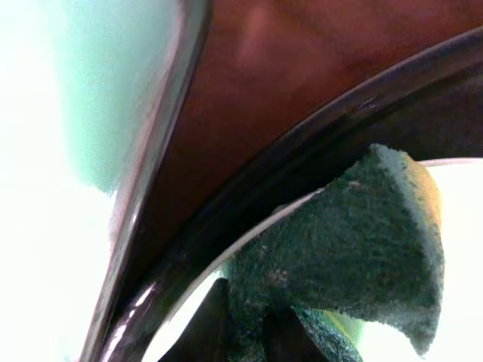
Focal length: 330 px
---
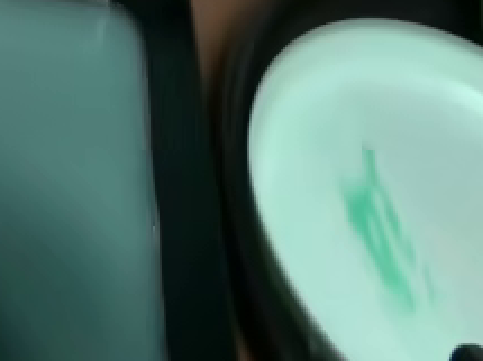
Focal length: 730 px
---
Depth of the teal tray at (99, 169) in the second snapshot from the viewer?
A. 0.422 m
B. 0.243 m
B. 0.243 m
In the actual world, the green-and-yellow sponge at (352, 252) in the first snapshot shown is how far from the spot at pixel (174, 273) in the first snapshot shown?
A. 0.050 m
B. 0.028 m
A. 0.050 m
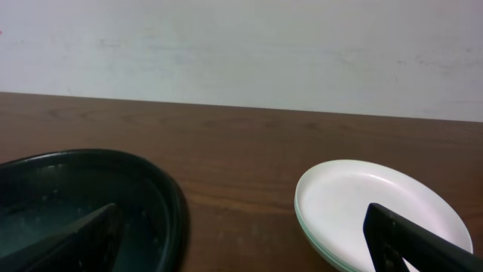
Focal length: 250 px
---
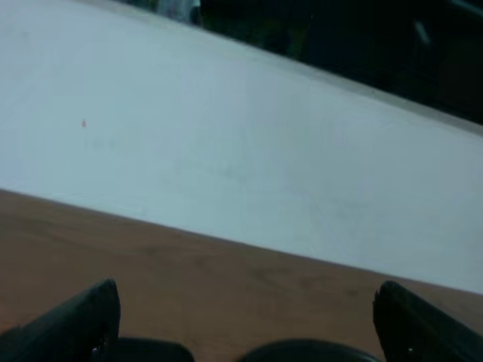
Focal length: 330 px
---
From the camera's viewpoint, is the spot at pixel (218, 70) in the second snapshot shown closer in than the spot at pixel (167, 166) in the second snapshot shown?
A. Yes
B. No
B. No
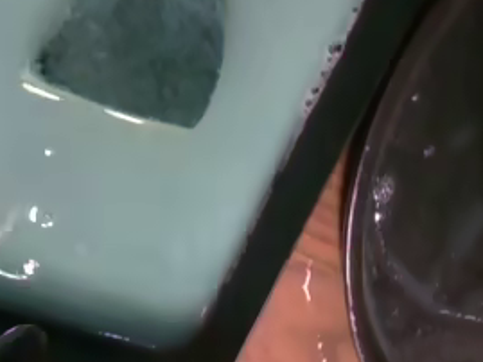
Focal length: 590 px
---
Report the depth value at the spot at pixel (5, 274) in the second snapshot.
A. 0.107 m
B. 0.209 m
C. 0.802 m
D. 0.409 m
B. 0.209 m
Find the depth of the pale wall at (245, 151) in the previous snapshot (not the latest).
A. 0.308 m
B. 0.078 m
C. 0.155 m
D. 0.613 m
D. 0.613 m
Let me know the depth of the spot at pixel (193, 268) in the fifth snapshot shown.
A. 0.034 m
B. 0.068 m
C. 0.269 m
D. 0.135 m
C. 0.269 m
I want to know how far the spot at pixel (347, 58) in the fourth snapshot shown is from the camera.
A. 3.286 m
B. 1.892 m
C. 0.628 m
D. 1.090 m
C. 0.628 m
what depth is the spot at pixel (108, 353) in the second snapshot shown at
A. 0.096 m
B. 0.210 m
B. 0.210 m
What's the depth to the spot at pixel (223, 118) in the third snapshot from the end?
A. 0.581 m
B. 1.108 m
A. 0.581 m
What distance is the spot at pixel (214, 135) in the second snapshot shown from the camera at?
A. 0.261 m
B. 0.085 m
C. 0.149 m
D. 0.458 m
A. 0.261 m
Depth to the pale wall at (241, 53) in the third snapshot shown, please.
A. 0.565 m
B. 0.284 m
A. 0.565 m
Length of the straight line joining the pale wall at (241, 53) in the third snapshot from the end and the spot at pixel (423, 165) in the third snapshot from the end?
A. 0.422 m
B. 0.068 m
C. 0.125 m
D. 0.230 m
A. 0.422 m
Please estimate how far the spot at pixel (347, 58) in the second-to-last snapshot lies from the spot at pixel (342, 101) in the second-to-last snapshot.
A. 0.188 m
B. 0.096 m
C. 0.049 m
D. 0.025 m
B. 0.096 m
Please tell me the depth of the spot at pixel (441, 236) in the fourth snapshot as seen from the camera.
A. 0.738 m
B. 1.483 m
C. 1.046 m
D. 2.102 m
A. 0.738 m
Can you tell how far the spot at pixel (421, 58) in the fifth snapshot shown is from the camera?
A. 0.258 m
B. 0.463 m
A. 0.258 m
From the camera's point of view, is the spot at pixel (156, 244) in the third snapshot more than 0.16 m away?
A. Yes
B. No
A. Yes
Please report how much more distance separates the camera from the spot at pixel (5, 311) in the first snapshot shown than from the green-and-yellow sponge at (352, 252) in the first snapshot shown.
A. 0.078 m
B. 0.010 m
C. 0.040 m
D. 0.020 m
D. 0.020 m
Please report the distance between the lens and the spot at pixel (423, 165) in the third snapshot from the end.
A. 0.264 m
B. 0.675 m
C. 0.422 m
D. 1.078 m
C. 0.422 m
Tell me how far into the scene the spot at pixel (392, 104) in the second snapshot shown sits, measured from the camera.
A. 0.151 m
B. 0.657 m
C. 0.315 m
C. 0.315 m
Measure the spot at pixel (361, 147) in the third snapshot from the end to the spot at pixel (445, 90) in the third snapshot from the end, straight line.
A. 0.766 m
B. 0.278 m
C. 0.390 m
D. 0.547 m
B. 0.278 m
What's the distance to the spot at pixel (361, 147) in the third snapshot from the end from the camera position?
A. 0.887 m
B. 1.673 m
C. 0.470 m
C. 0.470 m
